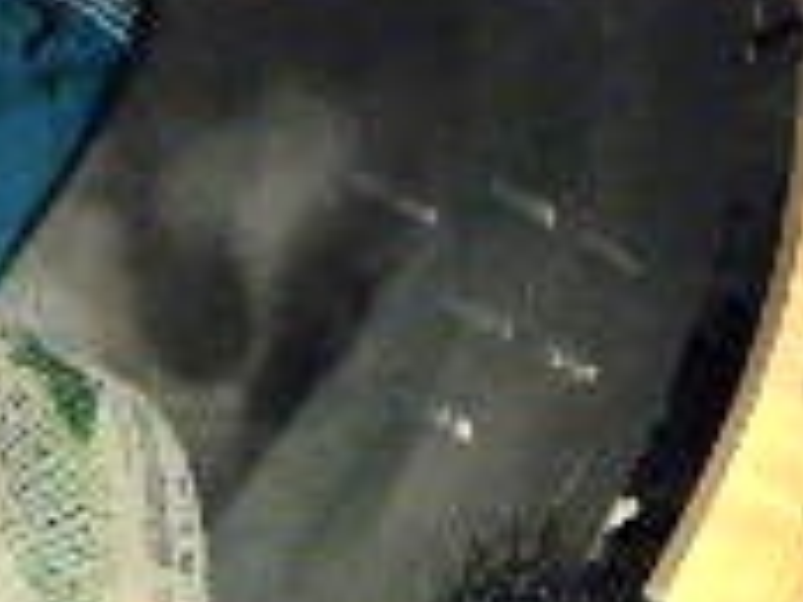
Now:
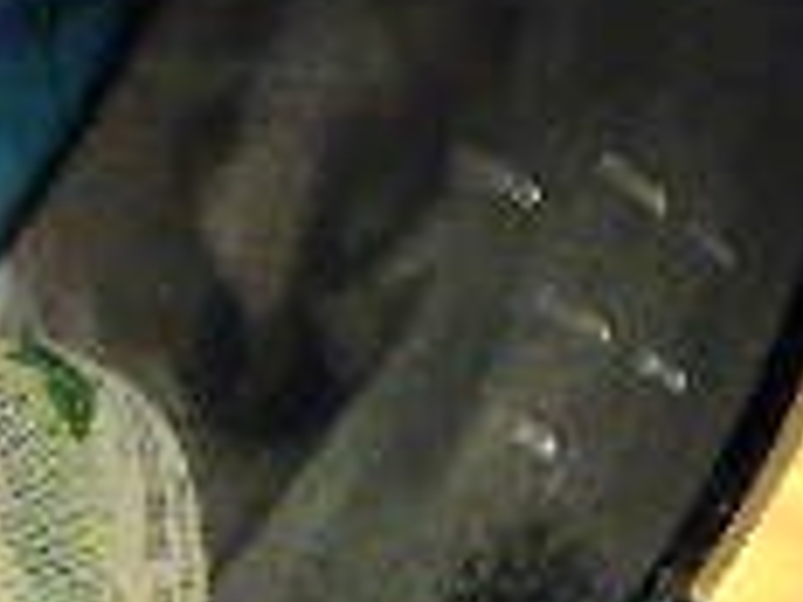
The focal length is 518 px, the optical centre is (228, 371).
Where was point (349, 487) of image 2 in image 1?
[324, 492]
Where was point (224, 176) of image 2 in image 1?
[192, 212]
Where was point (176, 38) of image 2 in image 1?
[155, 102]
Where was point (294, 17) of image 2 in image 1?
[248, 83]
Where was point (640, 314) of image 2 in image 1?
[572, 321]
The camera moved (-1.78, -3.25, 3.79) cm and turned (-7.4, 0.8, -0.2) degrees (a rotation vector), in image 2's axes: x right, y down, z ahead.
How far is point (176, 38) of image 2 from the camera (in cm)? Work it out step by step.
Match in image 1: (155, 102)
Lens distortion: too large to triangulate
Depth by eye ≈ 17.9 cm
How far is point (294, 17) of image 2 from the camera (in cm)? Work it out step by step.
Match in image 1: (248, 83)
Lens distortion: too large to triangulate
Depth by eye ≈ 17.8 cm
